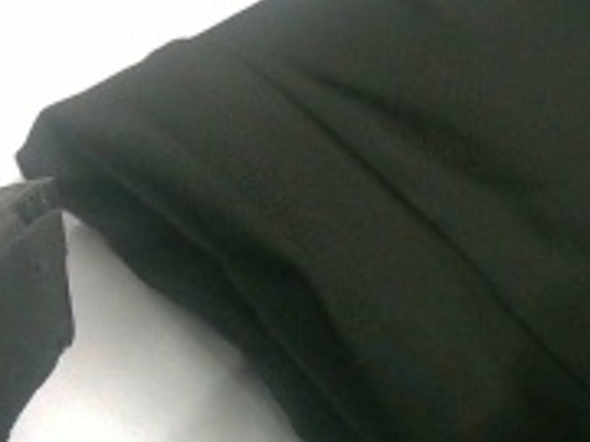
In this photo, of the spot at (391, 24) and the spot at (195, 338), the one closer to the camera is the spot at (195, 338).
The distance between the lens and the spot at (299, 427) is 134 mm.
The distance from the camera to the spot at (191, 423) is 134 mm.
The distance from the spot at (299, 427) to the spot at (224, 430) is 14 mm.
distance from the spot at (191, 423) to the spot at (391, 24) is roughly 102 mm
The distance between the lens and the spot at (431, 204) is 137 mm.
